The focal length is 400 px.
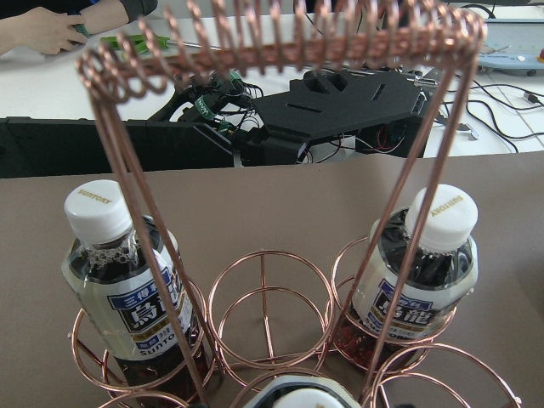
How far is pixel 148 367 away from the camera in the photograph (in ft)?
0.839

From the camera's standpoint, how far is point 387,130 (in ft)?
1.996

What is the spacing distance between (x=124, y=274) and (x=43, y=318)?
0.784 feet

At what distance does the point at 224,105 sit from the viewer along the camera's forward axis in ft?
2.115

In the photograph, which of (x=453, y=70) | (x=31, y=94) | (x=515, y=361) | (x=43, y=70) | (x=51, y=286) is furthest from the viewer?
(x=43, y=70)

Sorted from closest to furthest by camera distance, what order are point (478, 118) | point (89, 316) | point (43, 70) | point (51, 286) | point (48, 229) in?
point (89, 316) < point (51, 286) < point (48, 229) < point (478, 118) < point (43, 70)

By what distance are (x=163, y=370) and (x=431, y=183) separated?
0.722ft

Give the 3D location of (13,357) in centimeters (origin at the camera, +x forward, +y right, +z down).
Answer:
(35.6, -23.5, 13.7)

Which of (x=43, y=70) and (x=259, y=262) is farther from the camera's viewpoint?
(x=43, y=70)

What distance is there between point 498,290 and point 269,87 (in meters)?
0.594

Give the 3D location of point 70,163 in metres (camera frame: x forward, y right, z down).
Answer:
(0.556, -0.284, -0.060)

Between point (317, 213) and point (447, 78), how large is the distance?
13.98 inches

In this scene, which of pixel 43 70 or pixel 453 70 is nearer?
pixel 453 70

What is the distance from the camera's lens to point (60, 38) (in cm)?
89.4

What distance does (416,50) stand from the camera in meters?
0.094

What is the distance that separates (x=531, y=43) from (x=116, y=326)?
1.049m

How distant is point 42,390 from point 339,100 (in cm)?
49.3

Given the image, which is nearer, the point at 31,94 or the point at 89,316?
the point at 89,316

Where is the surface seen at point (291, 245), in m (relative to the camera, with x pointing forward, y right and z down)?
(0.437, 0.022, 0.043)

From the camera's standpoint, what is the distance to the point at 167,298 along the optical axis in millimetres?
143

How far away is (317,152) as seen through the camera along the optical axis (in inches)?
25.37

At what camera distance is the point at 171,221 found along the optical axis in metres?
0.459

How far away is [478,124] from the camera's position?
29.40 inches
